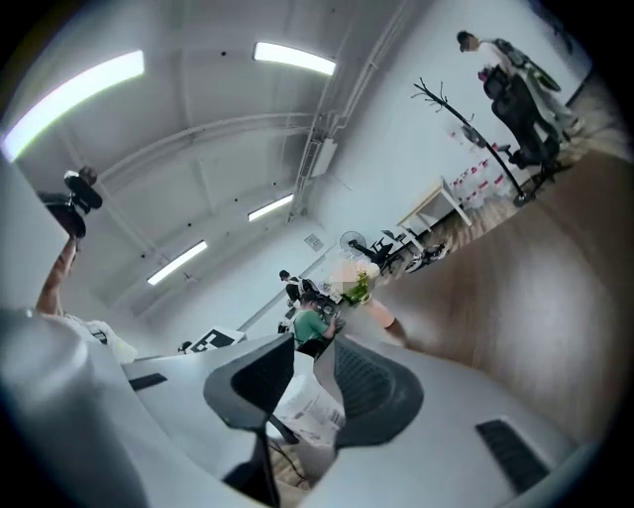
Q: How far back from the point at x=330, y=365 is the point at x=205, y=263 along the optical axis? Roughly is fine.
A: 2.6 metres
Q: How far is the point at x=237, y=336 from me, looking through this camera? Roughly is fine.
A: 0.2 metres
Q: distance the point at x=239, y=239 and the point at x=205, y=263
Roughly is fine.
A: 1.0 metres
